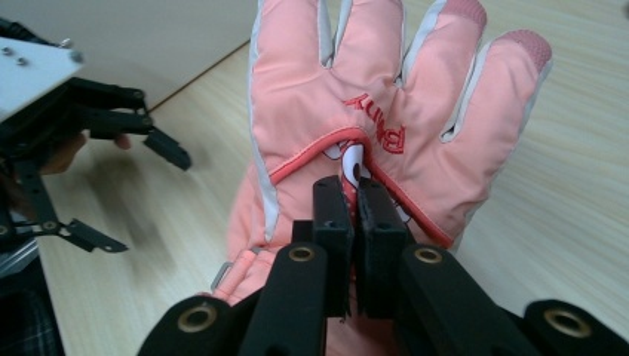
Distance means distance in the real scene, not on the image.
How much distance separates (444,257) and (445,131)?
0.220 feet

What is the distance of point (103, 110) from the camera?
0.247 meters

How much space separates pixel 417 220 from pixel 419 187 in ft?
0.051

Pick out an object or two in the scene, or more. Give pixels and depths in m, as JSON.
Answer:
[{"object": "pink glove", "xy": [371, 111], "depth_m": 0.112}]

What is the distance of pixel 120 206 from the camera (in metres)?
0.289

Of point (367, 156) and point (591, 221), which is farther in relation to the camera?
point (591, 221)

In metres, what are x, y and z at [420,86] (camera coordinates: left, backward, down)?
(-0.040, -0.120, -0.034)

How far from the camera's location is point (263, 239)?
140 millimetres

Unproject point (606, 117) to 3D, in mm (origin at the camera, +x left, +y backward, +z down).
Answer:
(-205, -225, -42)

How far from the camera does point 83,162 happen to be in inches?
13.15

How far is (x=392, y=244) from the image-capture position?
0.074 meters

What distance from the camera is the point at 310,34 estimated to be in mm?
121

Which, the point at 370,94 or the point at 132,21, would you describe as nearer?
the point at 370,94

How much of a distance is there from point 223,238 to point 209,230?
0.047 ft

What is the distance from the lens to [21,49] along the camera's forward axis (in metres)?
0.185

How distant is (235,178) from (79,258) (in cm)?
14.7

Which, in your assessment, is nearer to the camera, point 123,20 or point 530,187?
point 530,187

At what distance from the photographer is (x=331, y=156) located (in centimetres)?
11.5
